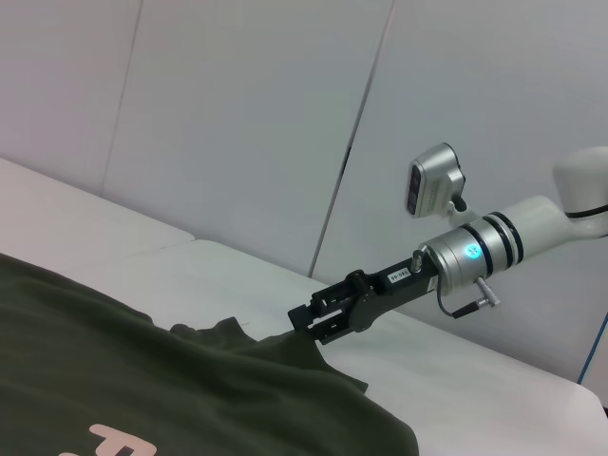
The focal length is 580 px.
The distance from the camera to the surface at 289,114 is 0.856 m.
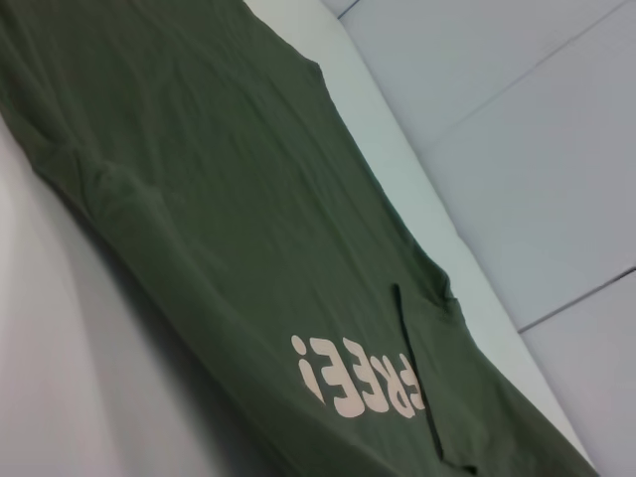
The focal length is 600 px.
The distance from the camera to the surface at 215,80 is 0.506 m.
